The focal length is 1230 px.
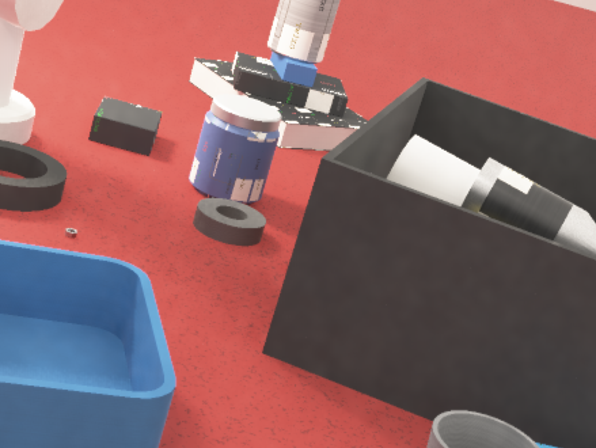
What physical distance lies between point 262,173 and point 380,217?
364 millimetres

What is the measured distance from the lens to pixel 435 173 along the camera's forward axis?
106.9cm

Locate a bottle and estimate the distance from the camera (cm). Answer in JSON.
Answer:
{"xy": [536, 211], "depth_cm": 100.2}

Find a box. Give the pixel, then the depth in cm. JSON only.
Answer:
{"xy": [125, 125], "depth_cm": 132.9}

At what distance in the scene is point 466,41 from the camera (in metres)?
2.563

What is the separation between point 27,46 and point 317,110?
381 mm

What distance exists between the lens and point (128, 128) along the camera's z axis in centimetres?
133.0

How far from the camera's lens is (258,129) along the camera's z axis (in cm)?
124.7

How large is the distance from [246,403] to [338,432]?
0.071 m

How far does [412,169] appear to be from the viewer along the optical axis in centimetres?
107.1

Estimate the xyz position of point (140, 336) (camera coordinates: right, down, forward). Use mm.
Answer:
(-111, 79, 875)

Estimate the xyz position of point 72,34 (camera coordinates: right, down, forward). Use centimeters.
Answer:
(-31.1, -26.2, 171.8)

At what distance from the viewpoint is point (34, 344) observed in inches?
35.15

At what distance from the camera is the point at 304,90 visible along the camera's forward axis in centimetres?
156.9

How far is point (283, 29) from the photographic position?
1.562 m
